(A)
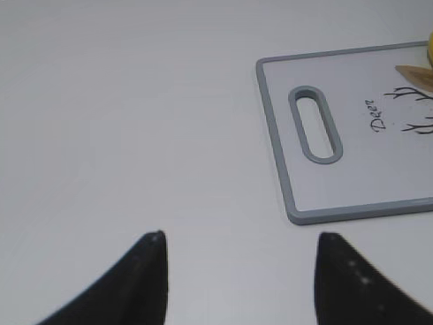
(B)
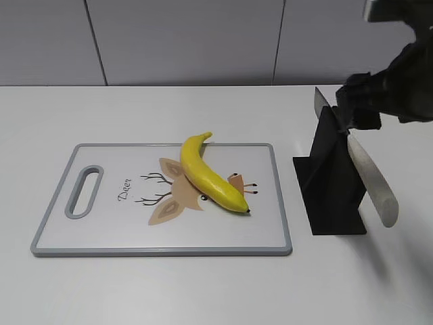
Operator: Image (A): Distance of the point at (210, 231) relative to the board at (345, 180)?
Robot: Looks like 13.3 cm.
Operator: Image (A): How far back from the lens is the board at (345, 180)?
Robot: The depth is 40.0 cm.
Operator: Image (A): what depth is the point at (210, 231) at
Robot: Looks like 38.5 cm.
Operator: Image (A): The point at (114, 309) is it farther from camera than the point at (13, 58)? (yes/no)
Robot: no
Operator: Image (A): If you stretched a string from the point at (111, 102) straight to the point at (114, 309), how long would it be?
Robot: ~43.7 cm
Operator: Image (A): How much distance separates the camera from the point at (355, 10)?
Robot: I'd say 57.3 cm.
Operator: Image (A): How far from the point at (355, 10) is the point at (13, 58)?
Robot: 44.8 cm or so.
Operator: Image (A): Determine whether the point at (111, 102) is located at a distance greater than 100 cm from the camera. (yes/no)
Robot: no
